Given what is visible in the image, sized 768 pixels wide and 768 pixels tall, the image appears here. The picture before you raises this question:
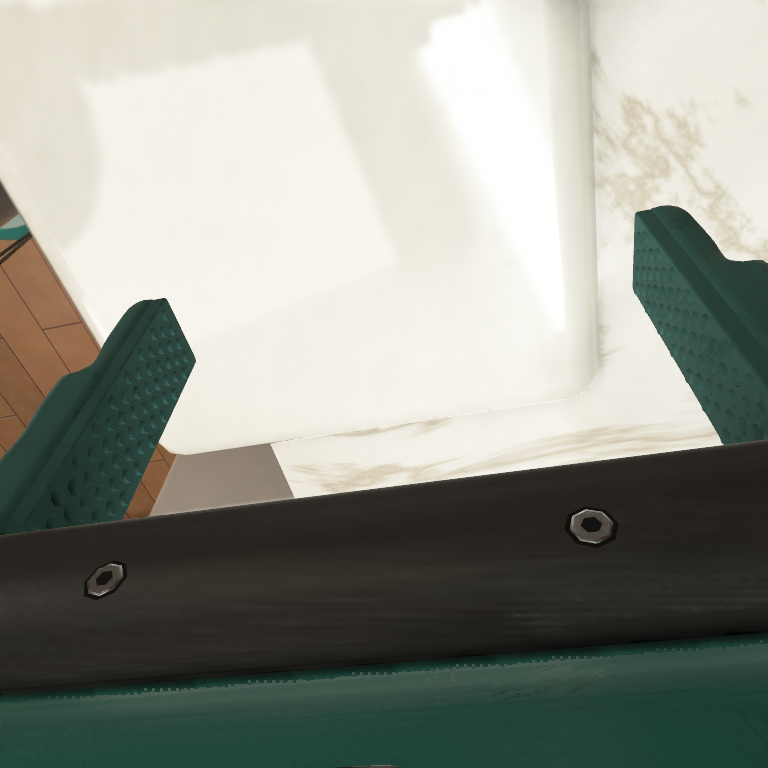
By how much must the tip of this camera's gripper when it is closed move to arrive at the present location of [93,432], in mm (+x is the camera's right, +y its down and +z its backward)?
(-57, 31, 34)

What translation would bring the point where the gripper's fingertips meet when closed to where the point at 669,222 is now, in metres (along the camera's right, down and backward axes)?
(0.056, -0.011, 0.023)

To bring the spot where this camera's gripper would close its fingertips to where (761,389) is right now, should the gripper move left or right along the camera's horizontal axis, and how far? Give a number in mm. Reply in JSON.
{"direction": "right", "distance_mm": 51}

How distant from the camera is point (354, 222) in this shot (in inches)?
17.08

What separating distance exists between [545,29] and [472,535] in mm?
380

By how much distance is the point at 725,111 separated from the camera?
0.399 meters

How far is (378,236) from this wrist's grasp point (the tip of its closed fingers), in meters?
0.300

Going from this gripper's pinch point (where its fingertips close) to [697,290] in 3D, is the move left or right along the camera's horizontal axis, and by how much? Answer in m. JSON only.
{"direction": "right", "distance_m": 0.052}

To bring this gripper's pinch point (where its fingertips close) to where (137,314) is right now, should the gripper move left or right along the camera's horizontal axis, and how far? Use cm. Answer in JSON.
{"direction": "left", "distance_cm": 6.1}

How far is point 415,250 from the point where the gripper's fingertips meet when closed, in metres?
0.303

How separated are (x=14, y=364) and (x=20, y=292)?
24.7cm

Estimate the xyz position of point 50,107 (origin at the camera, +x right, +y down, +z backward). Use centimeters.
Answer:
(-21.3, -17.6, -39.6)

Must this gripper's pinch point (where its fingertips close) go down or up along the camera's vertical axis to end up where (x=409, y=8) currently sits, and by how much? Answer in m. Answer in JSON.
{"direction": "up", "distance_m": 0.193}

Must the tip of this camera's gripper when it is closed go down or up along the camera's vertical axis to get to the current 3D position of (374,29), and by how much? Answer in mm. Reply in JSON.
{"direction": "up", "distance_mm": 185}

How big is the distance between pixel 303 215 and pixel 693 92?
0.866 ft

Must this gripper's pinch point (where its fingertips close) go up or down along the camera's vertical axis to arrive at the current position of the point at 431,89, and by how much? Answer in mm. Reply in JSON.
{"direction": "up", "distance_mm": 158}

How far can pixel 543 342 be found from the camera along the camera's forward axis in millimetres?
487

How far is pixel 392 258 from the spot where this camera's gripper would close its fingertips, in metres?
0.306

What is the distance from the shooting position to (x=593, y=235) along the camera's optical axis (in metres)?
0.448

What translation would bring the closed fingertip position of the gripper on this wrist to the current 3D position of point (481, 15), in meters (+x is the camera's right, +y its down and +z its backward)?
(0.053, -0.189, -0.205)
